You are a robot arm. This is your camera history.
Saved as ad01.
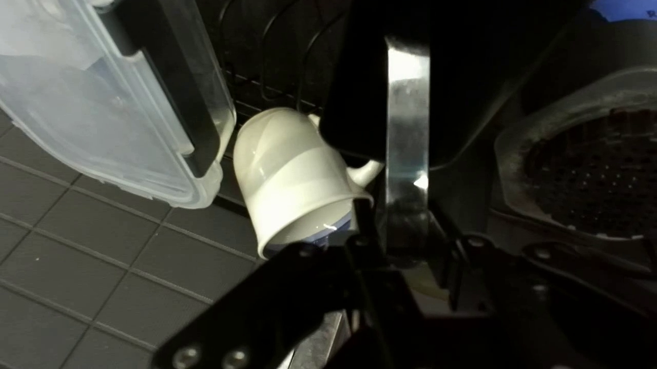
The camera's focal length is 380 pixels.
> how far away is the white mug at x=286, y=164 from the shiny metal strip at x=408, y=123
About 135 mm
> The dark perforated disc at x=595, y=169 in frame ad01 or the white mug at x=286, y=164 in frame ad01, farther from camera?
The white mug
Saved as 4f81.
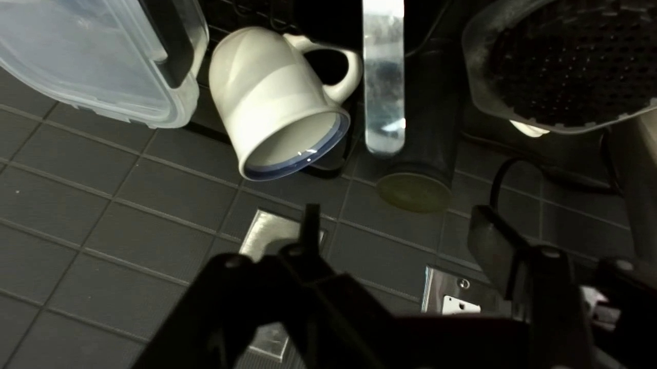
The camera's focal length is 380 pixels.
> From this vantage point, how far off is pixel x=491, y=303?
About 340 mm
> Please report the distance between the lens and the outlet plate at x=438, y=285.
About 342 mm
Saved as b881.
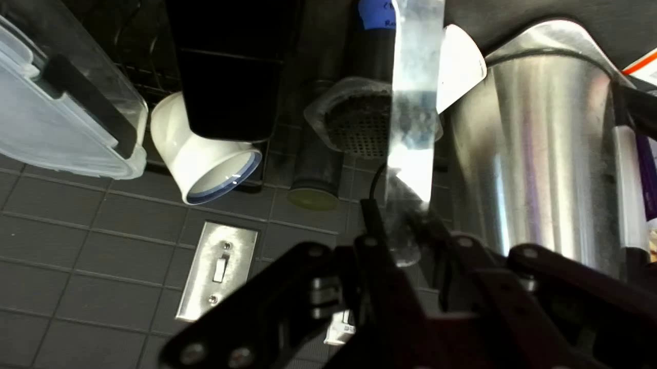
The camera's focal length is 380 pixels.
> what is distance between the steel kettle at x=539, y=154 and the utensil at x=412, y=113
About 223 mm
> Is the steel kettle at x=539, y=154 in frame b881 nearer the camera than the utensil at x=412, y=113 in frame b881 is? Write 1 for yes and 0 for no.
0
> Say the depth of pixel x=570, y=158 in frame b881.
About 308 mm
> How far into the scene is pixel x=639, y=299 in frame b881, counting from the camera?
About 99 mm
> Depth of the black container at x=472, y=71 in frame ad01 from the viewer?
About 117 mm
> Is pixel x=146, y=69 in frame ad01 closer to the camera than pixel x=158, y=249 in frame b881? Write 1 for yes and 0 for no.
1
